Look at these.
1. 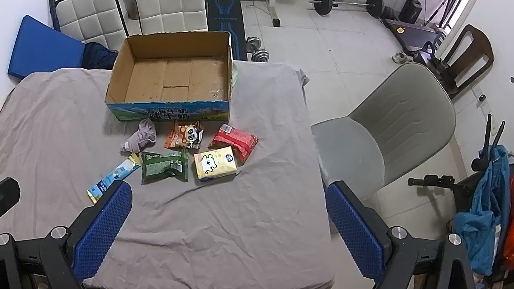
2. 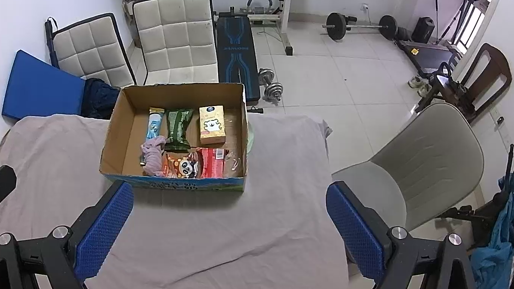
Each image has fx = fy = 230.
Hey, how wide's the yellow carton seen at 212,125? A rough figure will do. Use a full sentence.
The yellow carton seen at 212,125 measures 60 mm across.
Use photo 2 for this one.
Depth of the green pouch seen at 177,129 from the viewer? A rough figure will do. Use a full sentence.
Seen from the camera, the green pouch seen at 177,129 lies at a depth of 563 mm.
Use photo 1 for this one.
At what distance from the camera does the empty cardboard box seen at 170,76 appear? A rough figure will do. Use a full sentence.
Looking through the camera, the empty cardboard box seen at 170,76 is about 679 mm away.
